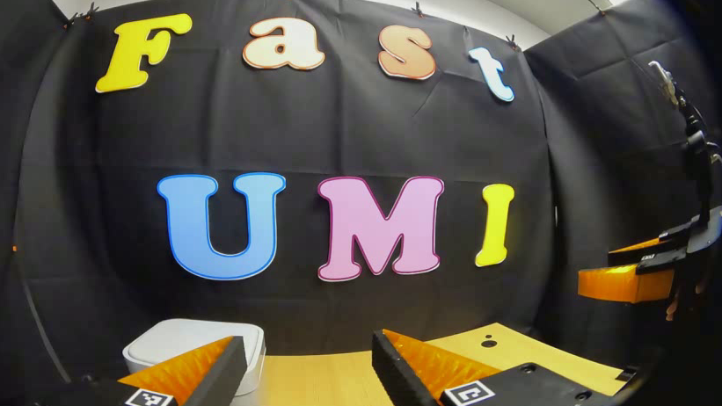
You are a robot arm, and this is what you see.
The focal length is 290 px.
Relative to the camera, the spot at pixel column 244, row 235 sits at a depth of 67.8 centimetres.
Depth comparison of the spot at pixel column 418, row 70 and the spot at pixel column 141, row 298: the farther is the spot at pixel column 418, row 70.
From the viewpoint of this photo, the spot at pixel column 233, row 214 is 66.8 centimetres away.
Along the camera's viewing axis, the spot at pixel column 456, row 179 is 81.1 centimetres out.
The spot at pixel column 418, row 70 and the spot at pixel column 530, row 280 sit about 94.4 centimetres from each other.
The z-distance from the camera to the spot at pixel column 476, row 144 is 82.5 centimetres.
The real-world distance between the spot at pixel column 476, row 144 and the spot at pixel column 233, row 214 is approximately 75.4 centimetres.
